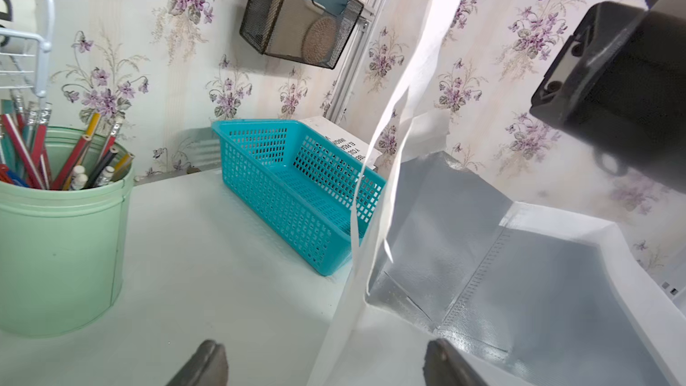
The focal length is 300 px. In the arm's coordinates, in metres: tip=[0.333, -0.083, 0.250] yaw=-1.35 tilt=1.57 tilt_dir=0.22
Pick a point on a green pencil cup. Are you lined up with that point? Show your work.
Green pencil cup: at (52, 235)
Spot straight below the gripper: below the picture
Offset right in the picture ~ -0.178 m
Offset up in the picture ~ 0.132 m
Picture right, in the arm's axes = (cos(yaw), sin(yaw)) = (cos(-1.35), sin(-1.35)) = (0.219, -0.976)
Picture up, in the arm's axes = (-sin(yaw), cos(yaw)) = (0.976, 0.219)
Move = offset right * picture right + offset up * picture up = -0.178 * (0.219, -0.976) + 0.132 * (0.976, 0.219) = (0.090, 0.203) m
Goal = tip + move = (0.333, -0.083) + (0.090, 0.203) = (0.423, 0.120) m
Length of the move = sqrt(0.090**2 + 0.203**2) = 0.222 m
Lined up (within 0.02 m)? 0.222 >= 0.02, so no
